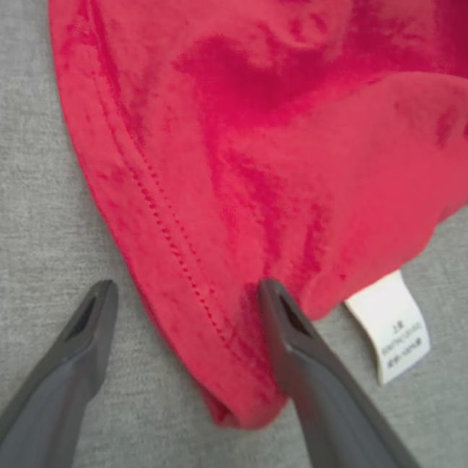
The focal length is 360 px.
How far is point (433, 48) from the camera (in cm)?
15.1
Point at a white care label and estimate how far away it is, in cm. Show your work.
Position in the image: (391, 325)
Edges: (372, 284), (409, 368)
Apparent span = √((409 - 372)² + (368 - 284)²) = 92 px
Physical span ≈ 3.0 cm
Depth = focal length · physical span / apparent span = 360 · 3.0 / 92 = 11.7 cm
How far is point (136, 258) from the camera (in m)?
0.097
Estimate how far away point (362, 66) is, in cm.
13.9
